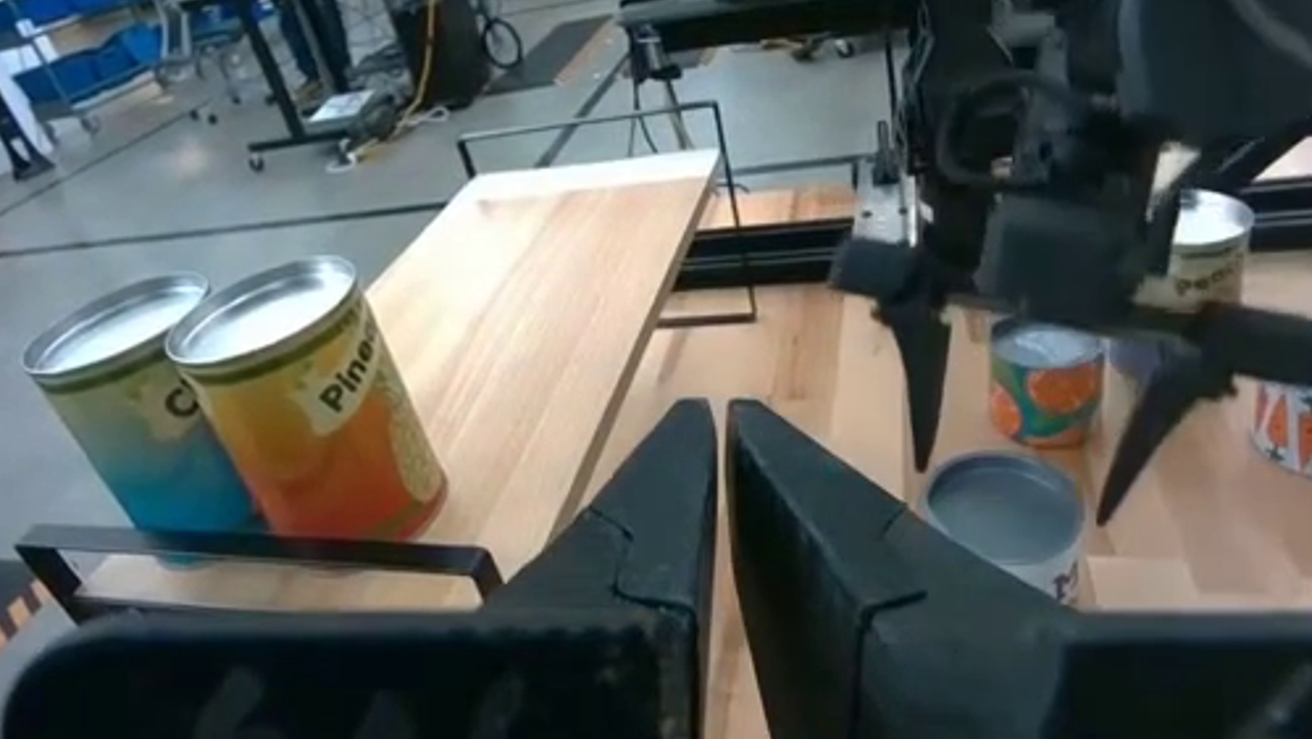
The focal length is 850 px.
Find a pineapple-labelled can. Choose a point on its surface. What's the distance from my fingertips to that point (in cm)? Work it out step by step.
Where the fingertips would meet: at (719, 436), depth ≈ 11.0 cm
Pineapple-labelled can: at (280, 353), depth ≈ 27.5 cm
Ahead = object depth - fingertip depth = 27.5 - 11.0 = 16.5 cm
Right of the fingertips ≈ -12.7 cm
Down from the fingertips ≈ 0.3 cm
Straight-line distance = √(ahead² + right² + down²) = √(16.5² + (-12.7)² + 0.3²) = 20.8 cm
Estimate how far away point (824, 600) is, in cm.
6.5
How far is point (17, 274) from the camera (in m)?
3.633
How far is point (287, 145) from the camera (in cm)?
408.1
